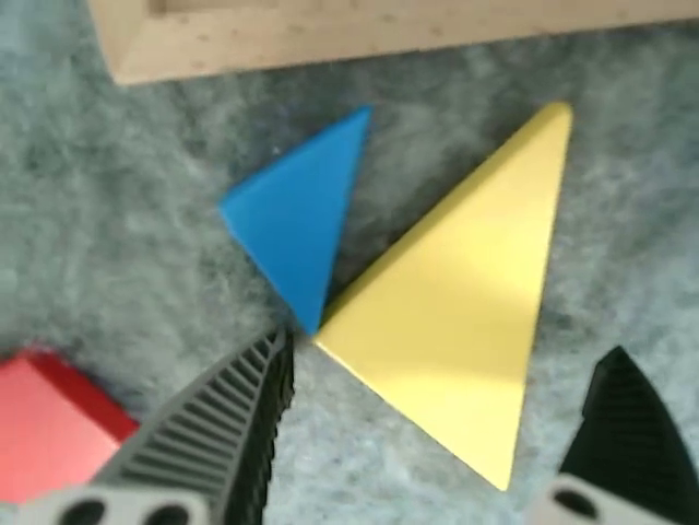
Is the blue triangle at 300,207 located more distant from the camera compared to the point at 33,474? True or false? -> False
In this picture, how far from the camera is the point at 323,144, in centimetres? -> About 8.9 centimetres
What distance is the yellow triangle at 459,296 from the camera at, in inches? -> About 4.1 inches
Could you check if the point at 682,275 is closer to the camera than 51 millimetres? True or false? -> False
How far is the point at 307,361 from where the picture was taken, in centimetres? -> About 11.6 centimetres
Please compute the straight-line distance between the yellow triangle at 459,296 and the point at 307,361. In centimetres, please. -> About 3.8 centimetres
